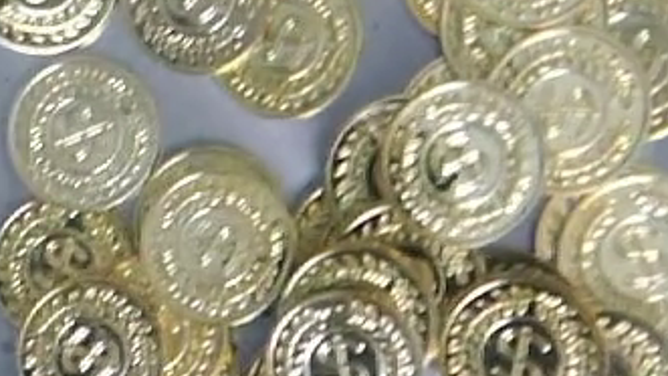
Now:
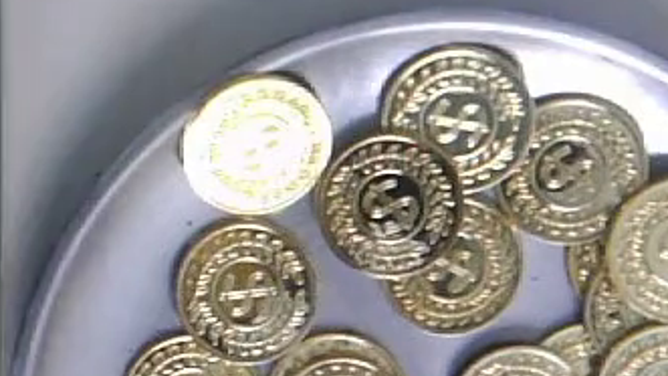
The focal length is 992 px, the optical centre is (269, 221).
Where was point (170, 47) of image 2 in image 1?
out of view
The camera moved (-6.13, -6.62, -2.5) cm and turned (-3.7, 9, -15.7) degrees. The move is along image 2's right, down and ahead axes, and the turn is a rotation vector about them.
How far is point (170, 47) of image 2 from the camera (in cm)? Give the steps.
Same point in image 1: out of view, so can't triangulate
Depth by eye ≈ 22.9 cm
